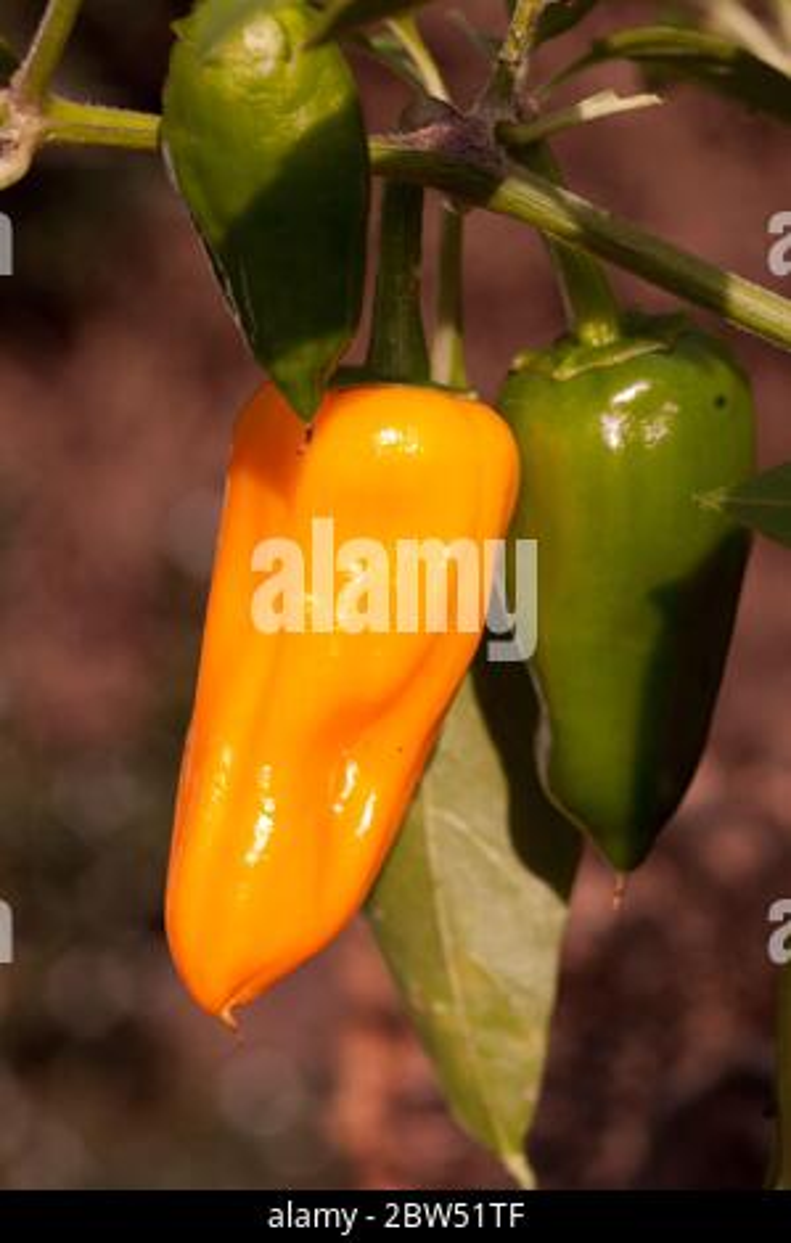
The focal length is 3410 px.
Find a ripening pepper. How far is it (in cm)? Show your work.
Pixel: (321, 686)
Endpoints: (220, 1014), (400, 390)
Apparent span = sqrt((400 - 220)**2 + (1014 - 390)**2) = 649 px
Actual span ~ 8.6 cm
Distance from the camera = focal length * actual span / apparent span = 3410 * 8.6 / 649 = 45.2 cm
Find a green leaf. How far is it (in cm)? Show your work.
Pixel: (480, 913)
Endpoints: (480, 665), (517, 1178)
Apparent span = sqrt((517 - 480)**2 + (1178 - 665)**2) = 514 px
Actual span ~ 7.6 cm
Distance from the camera = focal length * actual span / apparent span = 3410 * 7.6 / 514 = 50.4 cm
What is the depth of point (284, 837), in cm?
45.5
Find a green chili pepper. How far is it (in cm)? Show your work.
Pixel: (628, 564)
Endpoints: (623, 866), (638, 321)
Apparent span = sqrt((638 - 623)**2 + (866 - 321)**2) = 545 px
Actual span ~ 7.4 cm
Distance from the camera = focal length * actual span / apparent span = 3410 * 7.4 / 545 = 46.3 cm
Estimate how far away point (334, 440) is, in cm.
44.7
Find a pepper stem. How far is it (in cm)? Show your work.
Pixel: (400, 289)
Endpoints: (398, 382), (400, 183)
Apparent span = sqrt((400 - 398)**2 + (382 - 183)**2) = 199 px
Actual span ~ 2.7 cm
Distance from the camera = focal length * actual span / apparent span = 3410 * 2.7 / 199 = 46.3 cm
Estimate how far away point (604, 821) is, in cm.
47.8
